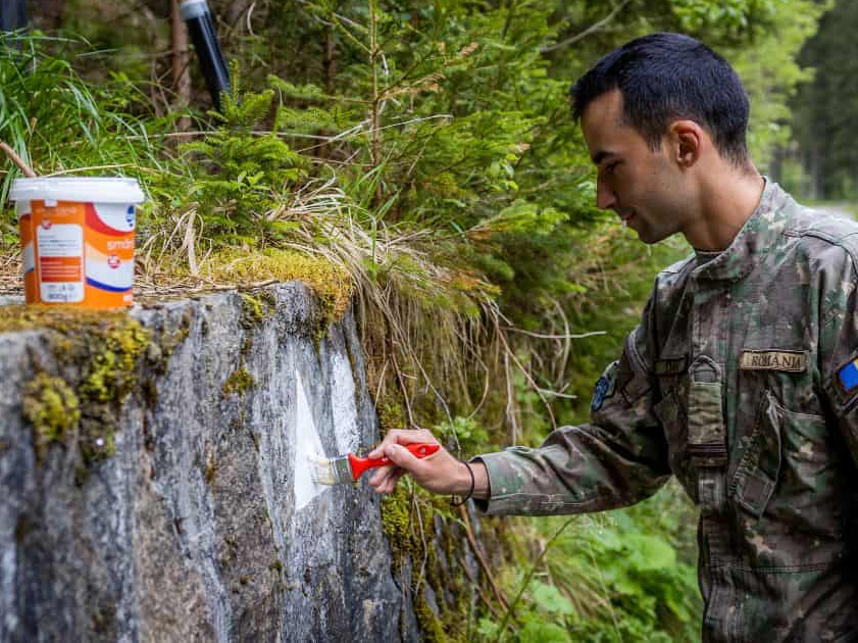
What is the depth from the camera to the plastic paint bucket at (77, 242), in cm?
151.0
